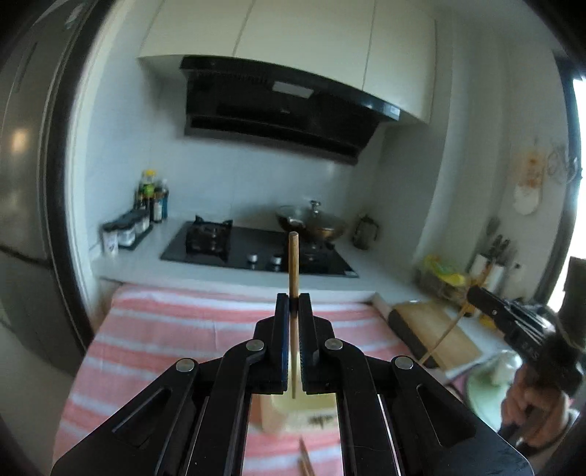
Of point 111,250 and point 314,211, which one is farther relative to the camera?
point 314,211

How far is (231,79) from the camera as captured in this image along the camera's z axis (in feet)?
2.329

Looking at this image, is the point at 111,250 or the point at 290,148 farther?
the point at 290,148

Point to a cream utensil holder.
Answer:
(307,408)

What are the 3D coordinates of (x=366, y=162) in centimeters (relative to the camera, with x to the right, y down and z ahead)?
(44.0, -46.9, 121.1)

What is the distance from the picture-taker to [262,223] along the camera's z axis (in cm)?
122.0

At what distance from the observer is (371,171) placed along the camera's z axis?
1235mm

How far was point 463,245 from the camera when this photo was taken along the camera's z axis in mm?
799

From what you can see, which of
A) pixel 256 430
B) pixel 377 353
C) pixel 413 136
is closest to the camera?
pixel 256 430

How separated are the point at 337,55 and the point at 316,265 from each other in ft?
2.798

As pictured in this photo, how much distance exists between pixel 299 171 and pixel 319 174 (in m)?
0.114

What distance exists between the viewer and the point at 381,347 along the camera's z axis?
579 mm

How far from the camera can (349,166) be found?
1201mm

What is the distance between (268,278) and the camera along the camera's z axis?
73.5cm

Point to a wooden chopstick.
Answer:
[293,264]

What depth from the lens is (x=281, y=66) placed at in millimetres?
631

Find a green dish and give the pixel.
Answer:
(487, 385)

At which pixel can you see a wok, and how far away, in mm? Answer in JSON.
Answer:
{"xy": [315, 223], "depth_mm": 871}

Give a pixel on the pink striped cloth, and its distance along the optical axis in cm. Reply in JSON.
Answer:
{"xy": [183, 330], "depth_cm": 49.9}

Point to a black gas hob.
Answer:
[256,249]

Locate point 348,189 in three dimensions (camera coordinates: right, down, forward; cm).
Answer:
(33.1, -30.3, 125.0)

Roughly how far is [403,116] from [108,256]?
53.25 inches

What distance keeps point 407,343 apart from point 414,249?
473 millimetres
